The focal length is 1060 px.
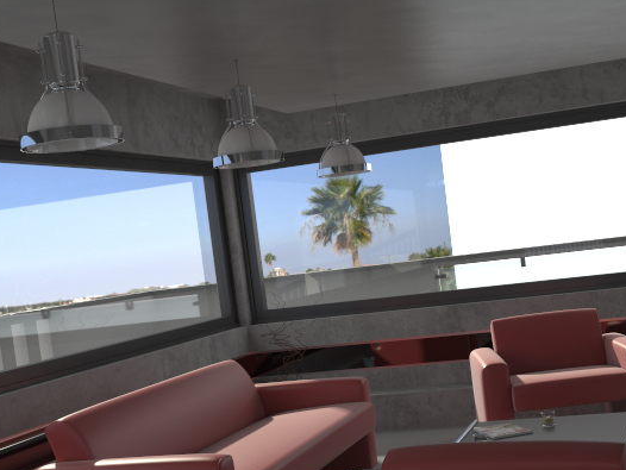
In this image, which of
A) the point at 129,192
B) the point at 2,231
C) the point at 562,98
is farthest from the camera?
the point at 562,98

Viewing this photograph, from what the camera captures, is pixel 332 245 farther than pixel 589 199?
Yes

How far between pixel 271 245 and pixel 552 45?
12.5ft

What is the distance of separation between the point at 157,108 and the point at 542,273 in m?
3.44

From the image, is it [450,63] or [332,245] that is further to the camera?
[332,245]

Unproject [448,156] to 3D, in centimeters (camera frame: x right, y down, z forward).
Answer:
(116, -67, 912)

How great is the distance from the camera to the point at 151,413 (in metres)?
5.94

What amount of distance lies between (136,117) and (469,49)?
111 inches

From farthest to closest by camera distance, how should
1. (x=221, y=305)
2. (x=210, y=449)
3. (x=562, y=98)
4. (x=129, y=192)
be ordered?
(x=221, y=305)
(x=562, y=98)
(x=129, y=192)
(x=210, y=449)

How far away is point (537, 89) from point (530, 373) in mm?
2452

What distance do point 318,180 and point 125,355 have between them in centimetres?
274

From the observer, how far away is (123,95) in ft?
25.9

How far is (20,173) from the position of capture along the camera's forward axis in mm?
6774

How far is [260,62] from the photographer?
19.6 feet

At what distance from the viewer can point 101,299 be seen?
749 cm

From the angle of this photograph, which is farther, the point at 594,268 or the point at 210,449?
the point at 594,268

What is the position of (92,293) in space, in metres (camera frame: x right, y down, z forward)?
(-1.53, 0.41, 7.38)

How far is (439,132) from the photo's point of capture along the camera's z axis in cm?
907

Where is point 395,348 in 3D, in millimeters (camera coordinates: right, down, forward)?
(720, 983, 9114)

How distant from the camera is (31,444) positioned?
6.21 metres

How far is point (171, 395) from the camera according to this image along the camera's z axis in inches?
247

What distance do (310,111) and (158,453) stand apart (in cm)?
426

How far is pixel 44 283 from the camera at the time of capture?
6.85 m
